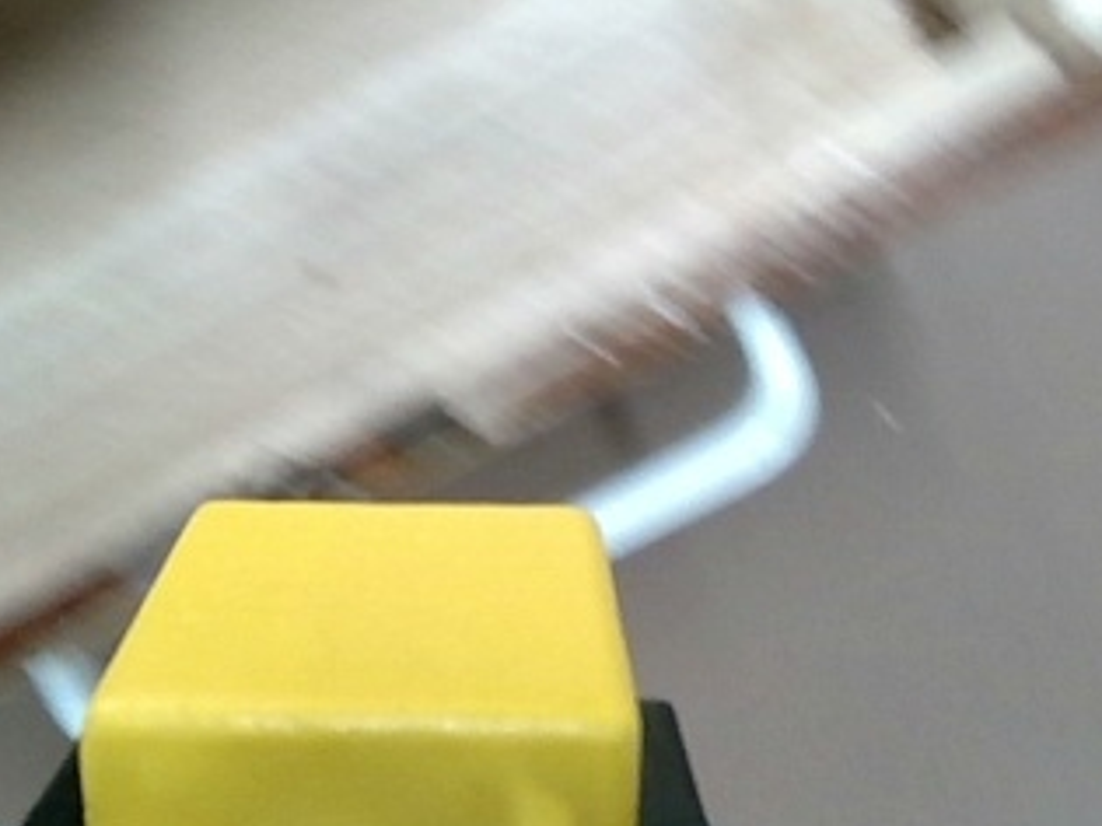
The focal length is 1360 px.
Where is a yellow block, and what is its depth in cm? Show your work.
Position in the image: (362, 740)
Edges: (89, 810), (634, 810)
Size in pixels = 634 - 89 = 545 px
Physical size ~ 4.9 cm
Distance from the camera = focal length * physical size / size in pixels = 1360 * 4.9 / 545 = 12.2 cm
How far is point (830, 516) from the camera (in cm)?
41.2
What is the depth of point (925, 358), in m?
0.411
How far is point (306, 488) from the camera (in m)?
0.258
